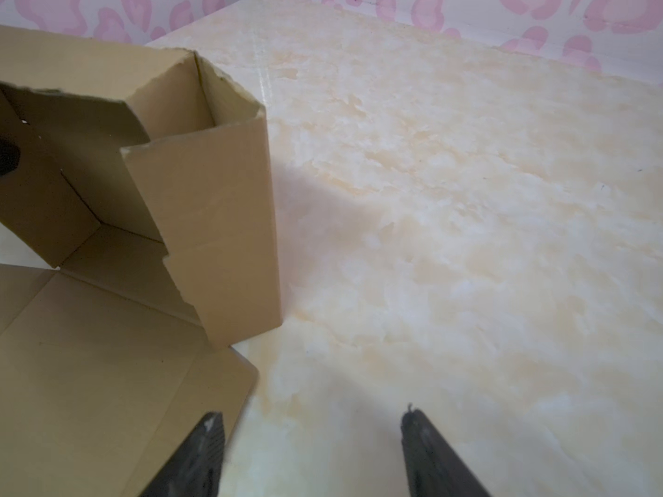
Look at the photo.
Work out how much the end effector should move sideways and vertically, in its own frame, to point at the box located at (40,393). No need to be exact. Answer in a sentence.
Move 180 millimetres left and 85 millimetres down.
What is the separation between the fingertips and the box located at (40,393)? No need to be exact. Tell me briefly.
Around 215 millimetres, I'd say.
